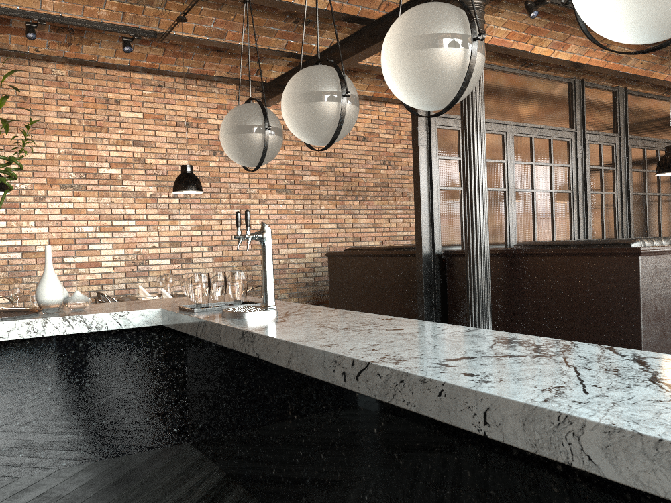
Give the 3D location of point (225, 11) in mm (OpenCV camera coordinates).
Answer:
(-1132, -2467, 6095)

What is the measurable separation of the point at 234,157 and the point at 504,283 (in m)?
2.87

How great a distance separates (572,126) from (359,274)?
301 cm

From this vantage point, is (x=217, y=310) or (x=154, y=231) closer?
(x=217, y=310)

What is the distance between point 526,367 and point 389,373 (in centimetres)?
36

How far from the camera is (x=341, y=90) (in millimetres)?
2411

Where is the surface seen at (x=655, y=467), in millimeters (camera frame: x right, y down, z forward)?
(539, 363, 1002)

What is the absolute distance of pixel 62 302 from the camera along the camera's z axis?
3.65 meters

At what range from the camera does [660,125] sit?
788 centimetres

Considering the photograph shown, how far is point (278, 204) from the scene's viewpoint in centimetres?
863

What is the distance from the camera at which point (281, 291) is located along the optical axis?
8625 mm

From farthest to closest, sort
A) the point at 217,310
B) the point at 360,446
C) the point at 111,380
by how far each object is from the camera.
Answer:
the point at 111,380 > the point at 217,310 > the point at 360,446

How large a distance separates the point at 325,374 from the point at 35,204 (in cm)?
618

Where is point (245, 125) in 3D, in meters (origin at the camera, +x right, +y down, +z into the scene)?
(-0.46, -0.64, 3.04)

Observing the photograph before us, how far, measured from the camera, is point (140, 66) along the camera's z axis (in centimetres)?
723

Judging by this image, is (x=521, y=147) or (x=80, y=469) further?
(x=521, y=147)

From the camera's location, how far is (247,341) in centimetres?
246

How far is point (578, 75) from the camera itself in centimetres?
899

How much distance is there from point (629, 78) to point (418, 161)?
4702 mm

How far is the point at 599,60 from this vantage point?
307 inches

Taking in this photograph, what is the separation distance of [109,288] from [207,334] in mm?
4997

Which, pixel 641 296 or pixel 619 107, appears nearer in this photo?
pixel 641 296

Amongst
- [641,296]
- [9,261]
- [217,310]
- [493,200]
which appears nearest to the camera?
[217,310]
